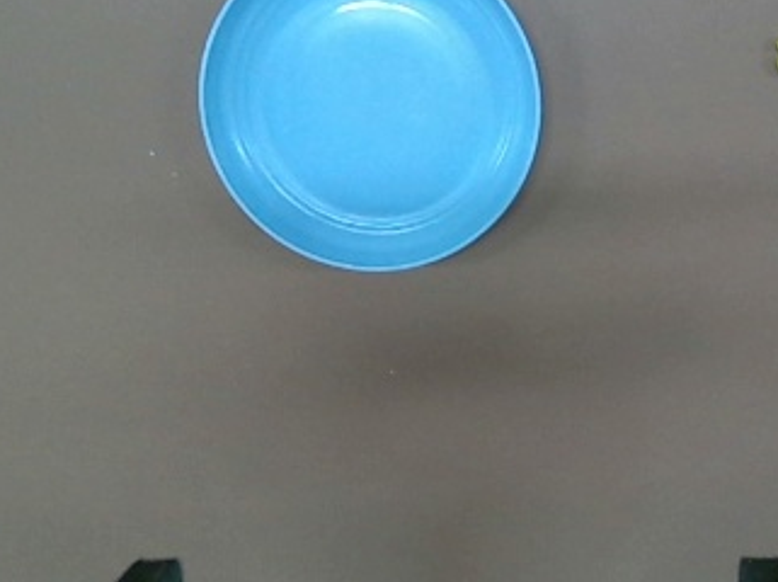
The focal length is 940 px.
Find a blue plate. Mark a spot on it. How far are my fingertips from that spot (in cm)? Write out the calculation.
Where the fingertips would meet: at (464, 579), depth ≈ 16.4 cm
Blue plate: at (367, 81), depth ≈ 55.8 cm
Ahead = object depth - fingertip depth = 55.8 - 16.4 = 39.4 cm
Right of the fingertips ≈ -8.2 cm
Down from the fingertips ≈ -14.7 cm
Distance = √(ahead² + right² + down²) = √(39.4² + (-8.2)² + (-14.7)²) = 42.8 cm
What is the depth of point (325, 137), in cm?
56.5
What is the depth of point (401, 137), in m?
0.56
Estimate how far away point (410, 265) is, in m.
0.57
